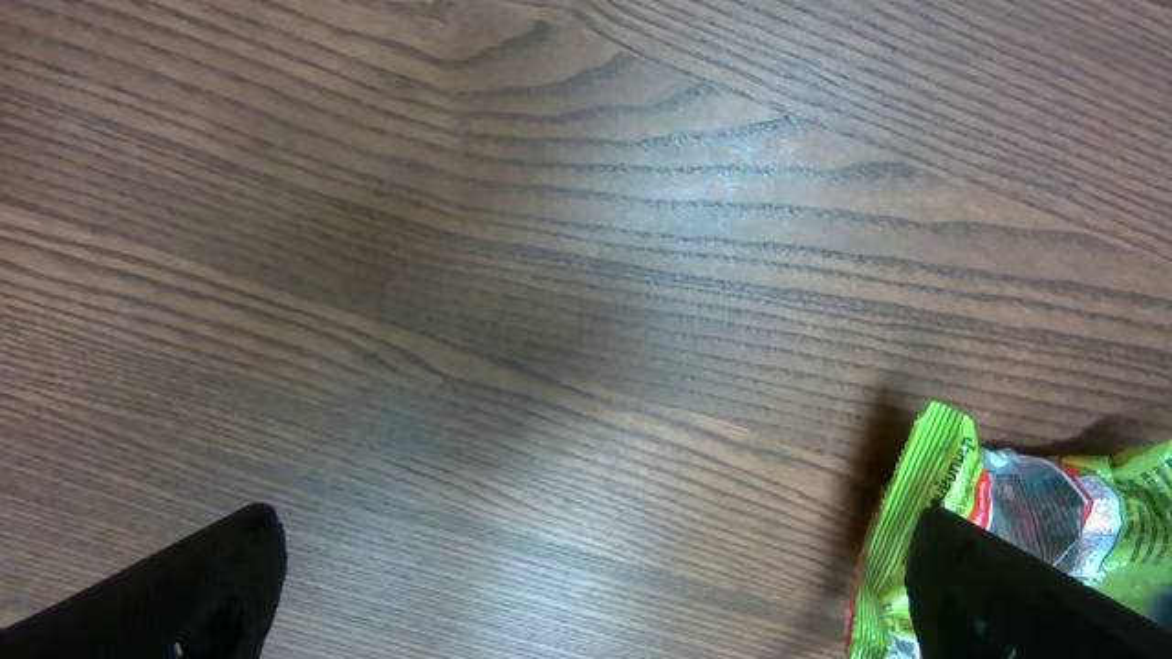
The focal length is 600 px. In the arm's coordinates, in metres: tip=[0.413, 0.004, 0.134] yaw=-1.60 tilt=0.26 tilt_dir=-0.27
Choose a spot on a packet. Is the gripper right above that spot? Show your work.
Packet: at (1081, 509)
Spot straight below the gripper: (563, 344)
Offset right in the image ≈ 0.197 m
Offset up in the image ≈ -0.058 m
Image right, in the arm's axes = (cos(yaw), sin(yaw)) = (cos(-1.60), sin(-1.60)) = (-0.029, -1.000)
Image up, in the arm's axes = (-sin(yaw), cos(yaw)) = (1.000, -0.029)
Move = offset right × image right + offset up × image up = 0.197 × (-0.029, -1.000) + (-0.058) × (1.000, -0.029) = (-0.064, -0.195) m
Goal = tip + move = (0.413, 0.004) + (-0.064, -0.195) = (0.349, -0.191) m
Length of the move = √((-0.064)² + (-0.195)²) = 0.205 m
Lined up (within 0.02 m)? 0.205 ≥ 0.02, so no
